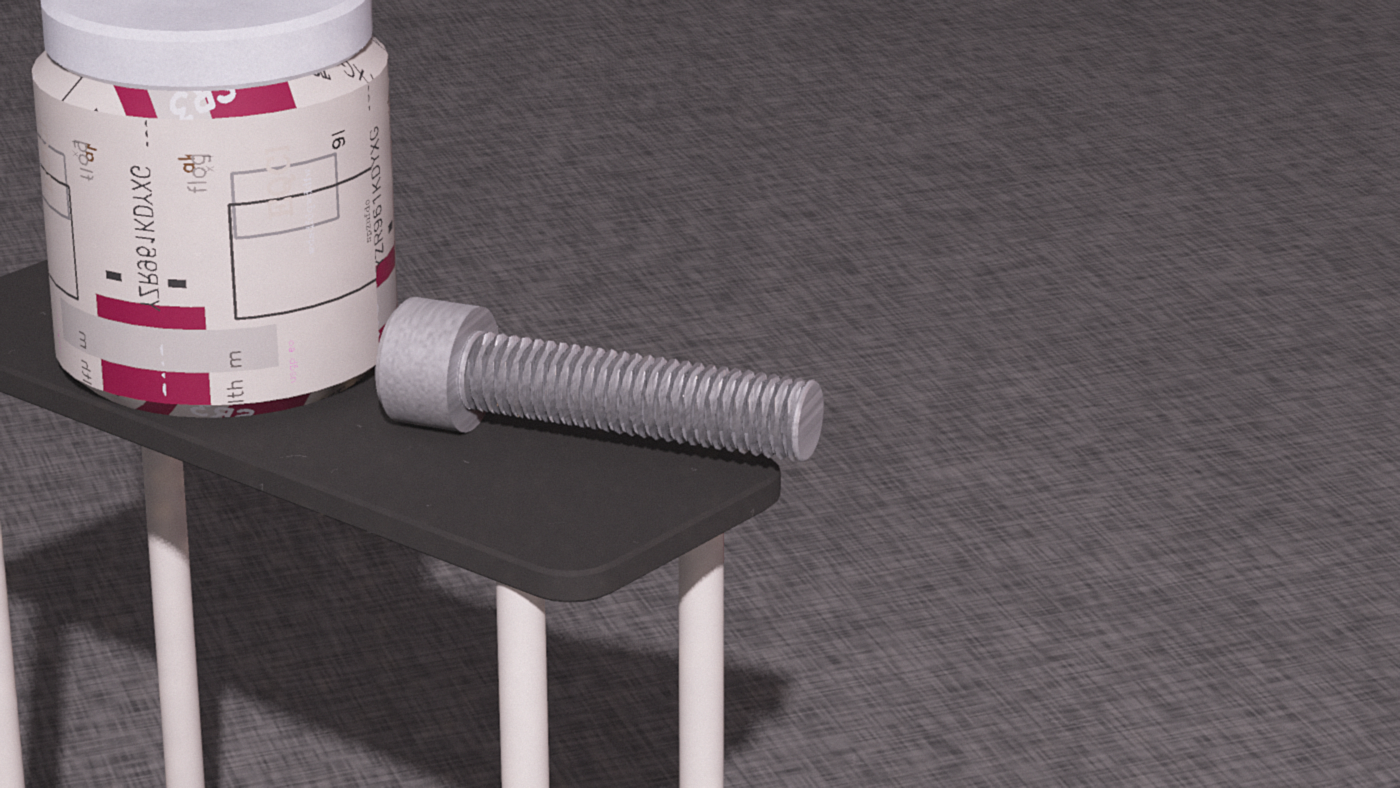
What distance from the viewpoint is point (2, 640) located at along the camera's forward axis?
3.072 feet

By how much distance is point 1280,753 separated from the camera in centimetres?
116.0

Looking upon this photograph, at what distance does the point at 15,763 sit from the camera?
952 mm

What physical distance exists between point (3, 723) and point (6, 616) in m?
0.031

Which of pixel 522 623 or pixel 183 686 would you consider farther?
pixel 183 686

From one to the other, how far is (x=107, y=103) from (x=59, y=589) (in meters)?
0.483

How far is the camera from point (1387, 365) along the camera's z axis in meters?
1.465

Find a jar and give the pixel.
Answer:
(216, 199)

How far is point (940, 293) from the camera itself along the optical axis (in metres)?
1.541

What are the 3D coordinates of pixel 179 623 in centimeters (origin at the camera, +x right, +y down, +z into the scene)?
(-14.9, 6.6, 99.0)

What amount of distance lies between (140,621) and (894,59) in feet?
2.372

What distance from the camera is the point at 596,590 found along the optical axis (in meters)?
0.778

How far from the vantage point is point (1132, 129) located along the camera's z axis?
174.5cm

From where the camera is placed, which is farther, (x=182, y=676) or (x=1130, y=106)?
(x=1130, y=106)

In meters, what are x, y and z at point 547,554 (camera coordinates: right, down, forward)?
(-0.035, 0.036, 0.783)

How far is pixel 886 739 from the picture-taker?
46.02 inches

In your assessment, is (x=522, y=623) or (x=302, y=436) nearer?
(x=522, y=623)

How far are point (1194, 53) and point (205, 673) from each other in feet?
2.724
